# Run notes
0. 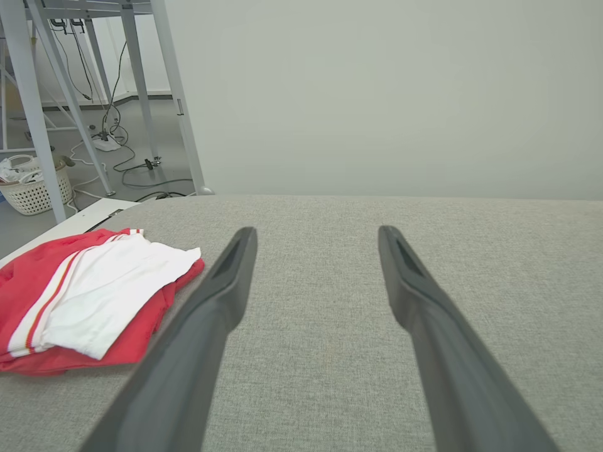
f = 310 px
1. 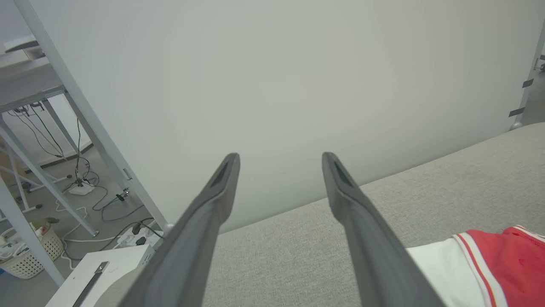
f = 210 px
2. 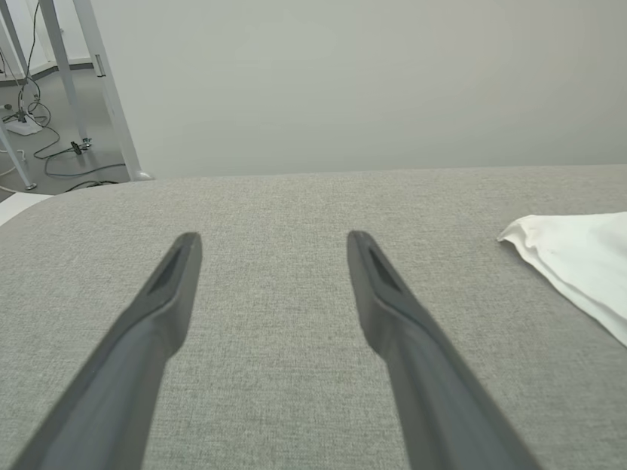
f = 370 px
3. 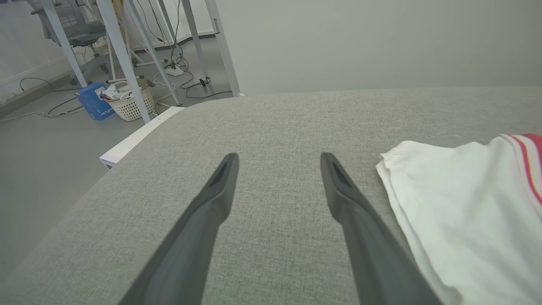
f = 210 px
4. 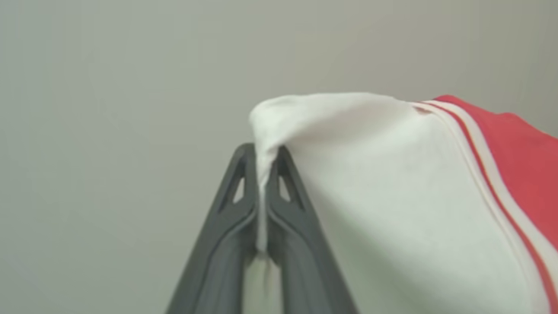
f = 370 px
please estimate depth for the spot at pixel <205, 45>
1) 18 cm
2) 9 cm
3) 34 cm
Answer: 3) 34 cm
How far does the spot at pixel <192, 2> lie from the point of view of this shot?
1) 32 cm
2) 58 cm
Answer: 1) 32 cm
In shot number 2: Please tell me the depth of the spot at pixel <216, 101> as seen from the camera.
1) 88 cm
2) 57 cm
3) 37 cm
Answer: 2) 57 cm
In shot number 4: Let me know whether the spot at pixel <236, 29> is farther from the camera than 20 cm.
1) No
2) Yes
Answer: 2) Yes
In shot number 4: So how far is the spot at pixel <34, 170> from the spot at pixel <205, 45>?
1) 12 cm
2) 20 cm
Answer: 2) 20 cm
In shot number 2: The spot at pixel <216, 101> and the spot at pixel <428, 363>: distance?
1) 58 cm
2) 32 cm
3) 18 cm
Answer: 1) 58 cm
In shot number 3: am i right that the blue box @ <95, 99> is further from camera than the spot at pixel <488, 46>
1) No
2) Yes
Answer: 2) Yes
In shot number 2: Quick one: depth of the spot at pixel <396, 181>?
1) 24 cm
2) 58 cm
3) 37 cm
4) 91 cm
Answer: 3) 37 cm
